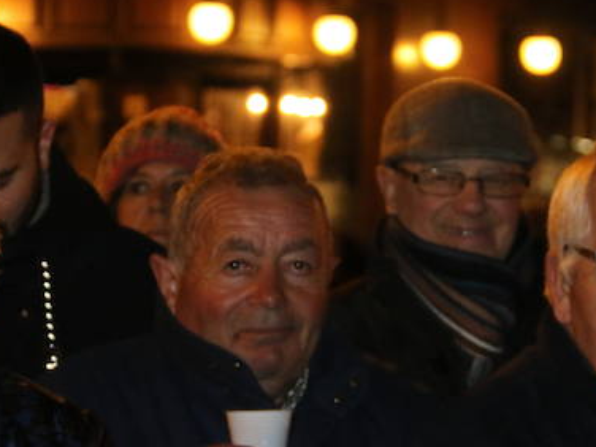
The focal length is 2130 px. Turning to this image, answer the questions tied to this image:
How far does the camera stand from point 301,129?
19.3 metres

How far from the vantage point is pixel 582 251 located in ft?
12.8

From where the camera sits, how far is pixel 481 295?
5830 millimetres

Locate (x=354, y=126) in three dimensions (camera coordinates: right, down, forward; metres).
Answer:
(0.52, -0.91, 19.85)

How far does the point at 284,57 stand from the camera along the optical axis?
19.0 m

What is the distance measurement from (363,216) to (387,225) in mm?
13635

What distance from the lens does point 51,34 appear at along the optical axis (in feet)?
58.6

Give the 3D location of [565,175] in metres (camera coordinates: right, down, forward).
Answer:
(0.50, -0.09, 4.02)

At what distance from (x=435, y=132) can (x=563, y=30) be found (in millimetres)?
17037

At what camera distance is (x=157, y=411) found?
14.6 feet

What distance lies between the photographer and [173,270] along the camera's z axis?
4658mm

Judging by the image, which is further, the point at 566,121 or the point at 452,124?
the point at 566,121

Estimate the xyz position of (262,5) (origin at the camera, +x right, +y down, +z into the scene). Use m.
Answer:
(-0.31, -1.91, 18.77)

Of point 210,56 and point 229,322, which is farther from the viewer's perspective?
point 210,56

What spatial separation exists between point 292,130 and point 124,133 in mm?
11808

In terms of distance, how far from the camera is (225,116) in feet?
59.8

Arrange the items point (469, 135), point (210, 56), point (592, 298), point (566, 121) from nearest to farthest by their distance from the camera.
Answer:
point (592, 298), point (469, 135), point (210, 56), point (566, 121)

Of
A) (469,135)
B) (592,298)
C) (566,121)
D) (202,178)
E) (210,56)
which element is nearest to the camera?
(592,298)

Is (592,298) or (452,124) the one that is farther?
(452,124)

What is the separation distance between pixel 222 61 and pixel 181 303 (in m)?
13.6

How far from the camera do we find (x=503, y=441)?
146 inches

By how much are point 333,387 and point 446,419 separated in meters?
0.77

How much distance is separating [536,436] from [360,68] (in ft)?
54.0
